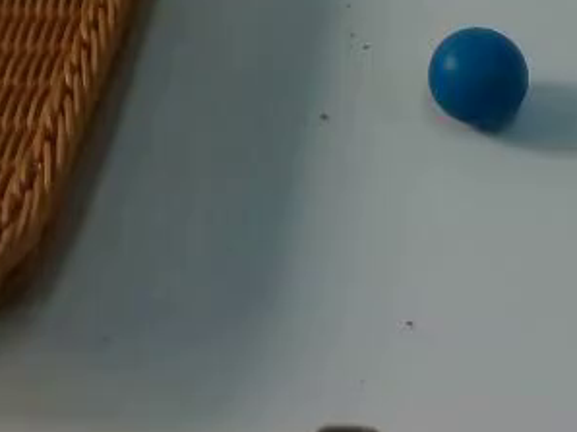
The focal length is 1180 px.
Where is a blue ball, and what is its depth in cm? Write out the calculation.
Location: (481, 76)
Edge pixels: (432, 53), (524, 99)
Size in the image = sqrt((524 - 432)**2 + (99 - 53)**2) = 103 px
True size ~ 4.3 cm
Distance = focal length * true size / size in the image = 1180 * 4.3 / 103 = 49.3 cm
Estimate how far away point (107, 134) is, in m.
0.516
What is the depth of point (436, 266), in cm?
46.3
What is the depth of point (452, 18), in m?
0.558
